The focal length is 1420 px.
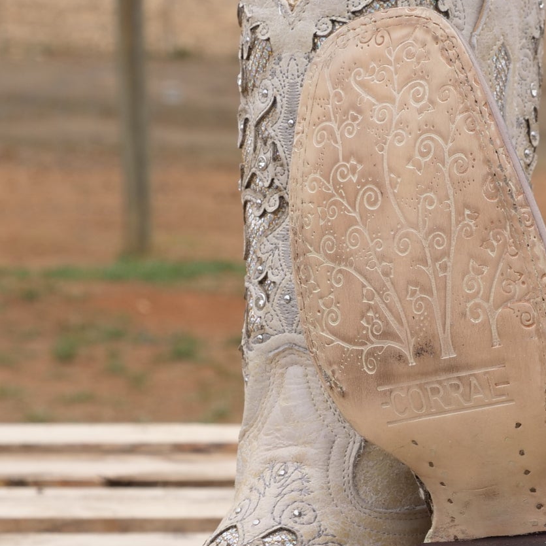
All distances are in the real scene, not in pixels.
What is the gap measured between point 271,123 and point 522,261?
1.48 ft

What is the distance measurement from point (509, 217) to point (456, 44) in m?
0.14

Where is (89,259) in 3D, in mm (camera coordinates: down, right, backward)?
(-74, -1062, -8402)

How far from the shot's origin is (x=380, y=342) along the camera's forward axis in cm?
105

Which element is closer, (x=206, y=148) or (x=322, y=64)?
(x=322, y=64)

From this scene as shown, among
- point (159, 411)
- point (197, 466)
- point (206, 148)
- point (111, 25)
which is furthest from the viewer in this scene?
point (111, 25)

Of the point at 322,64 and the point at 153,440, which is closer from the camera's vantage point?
the point at 322,64

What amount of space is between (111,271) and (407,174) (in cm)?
620

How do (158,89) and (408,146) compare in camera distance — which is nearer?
(408,146)

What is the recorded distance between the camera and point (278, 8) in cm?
137

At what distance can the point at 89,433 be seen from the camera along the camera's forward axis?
9.28 feet

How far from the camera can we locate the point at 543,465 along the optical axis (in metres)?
1.05

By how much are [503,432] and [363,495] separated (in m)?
0.30

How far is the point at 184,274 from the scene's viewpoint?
7.08m

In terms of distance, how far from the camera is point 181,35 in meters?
19.7

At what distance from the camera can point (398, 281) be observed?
1.05 meters

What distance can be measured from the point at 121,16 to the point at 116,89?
7722mm

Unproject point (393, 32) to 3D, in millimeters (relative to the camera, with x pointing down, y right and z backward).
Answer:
(-181, 90, -1068)

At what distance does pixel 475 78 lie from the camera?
1.04 metres

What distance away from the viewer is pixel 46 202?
11.1 m

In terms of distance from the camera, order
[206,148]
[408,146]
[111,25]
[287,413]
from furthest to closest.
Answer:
[111,25]
[206,148]
[287,413]
[408,146]

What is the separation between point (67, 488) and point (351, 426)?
4.19 feet

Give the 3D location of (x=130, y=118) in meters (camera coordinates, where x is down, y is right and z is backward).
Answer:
(-0.84, -0.77, -7.82)
